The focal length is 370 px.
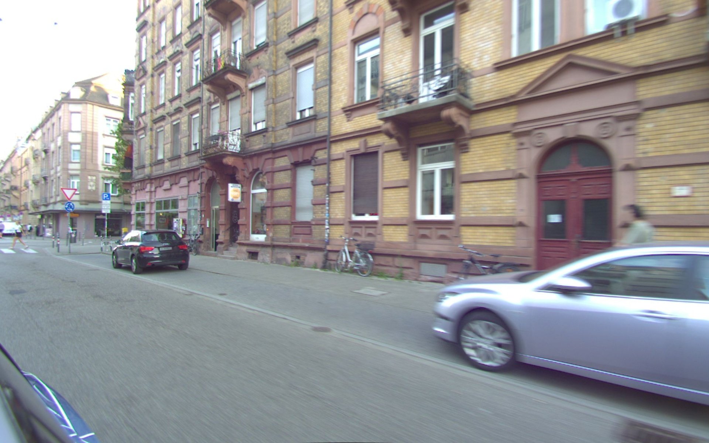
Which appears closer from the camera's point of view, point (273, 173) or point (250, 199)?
point (273, 173)

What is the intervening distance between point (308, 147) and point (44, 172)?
51.9m

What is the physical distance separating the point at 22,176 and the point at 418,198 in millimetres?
83806

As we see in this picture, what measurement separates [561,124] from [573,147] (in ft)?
1.84

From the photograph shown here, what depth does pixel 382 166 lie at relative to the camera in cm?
1112

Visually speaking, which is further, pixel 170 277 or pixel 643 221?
pixel 170 277

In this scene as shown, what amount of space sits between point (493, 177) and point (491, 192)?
1.14 feet

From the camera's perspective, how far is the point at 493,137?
29.1 ft

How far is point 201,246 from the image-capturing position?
18593mm

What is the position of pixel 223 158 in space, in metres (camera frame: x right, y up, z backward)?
(-5.57, 2.65, -16.30)

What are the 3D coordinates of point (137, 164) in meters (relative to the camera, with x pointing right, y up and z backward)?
(-14.51, 3.76, -25.32)

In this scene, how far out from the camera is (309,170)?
1383 centimetres

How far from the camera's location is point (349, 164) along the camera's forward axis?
39.7 feet

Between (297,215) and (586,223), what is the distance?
9526 mm

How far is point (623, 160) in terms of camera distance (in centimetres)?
708

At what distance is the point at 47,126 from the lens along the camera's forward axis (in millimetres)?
50333

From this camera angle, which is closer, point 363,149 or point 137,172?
point 363,149

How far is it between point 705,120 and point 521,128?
3.02 m

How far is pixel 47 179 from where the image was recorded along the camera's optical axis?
158 ft

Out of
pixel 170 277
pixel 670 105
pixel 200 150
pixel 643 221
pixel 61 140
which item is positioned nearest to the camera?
pixel 643 221

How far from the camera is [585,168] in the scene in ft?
25.5

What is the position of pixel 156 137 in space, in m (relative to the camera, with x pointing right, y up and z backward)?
(-12.28, 5.13, -23.45)

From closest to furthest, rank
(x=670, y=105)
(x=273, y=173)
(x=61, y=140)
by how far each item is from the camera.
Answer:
1. (x=670, y=105)
2. (x=273, y=173)
3. (x=61, y=140)
